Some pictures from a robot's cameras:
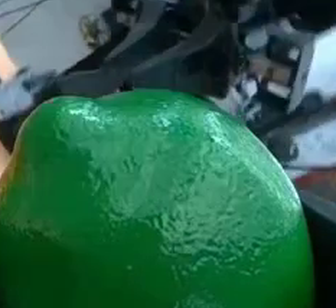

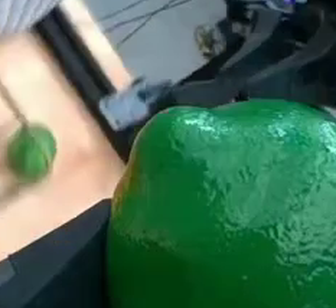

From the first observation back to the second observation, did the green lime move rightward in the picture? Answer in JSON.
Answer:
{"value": "yes"}
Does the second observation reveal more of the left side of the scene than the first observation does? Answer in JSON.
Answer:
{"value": "yes"}
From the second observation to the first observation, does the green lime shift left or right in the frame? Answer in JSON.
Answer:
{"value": "left"}
